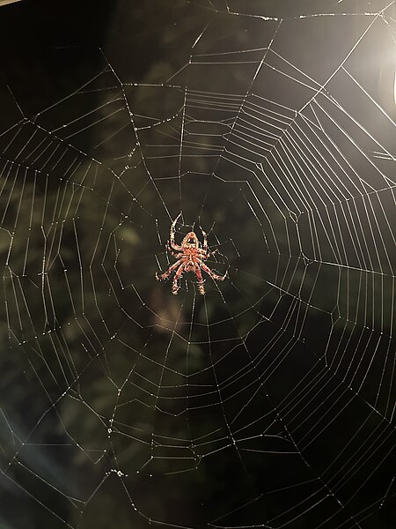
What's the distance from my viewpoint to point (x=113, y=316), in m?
0.380
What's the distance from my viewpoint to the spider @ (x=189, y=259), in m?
0.357
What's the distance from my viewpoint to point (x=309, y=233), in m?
0.335
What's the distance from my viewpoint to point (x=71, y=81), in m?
0.379
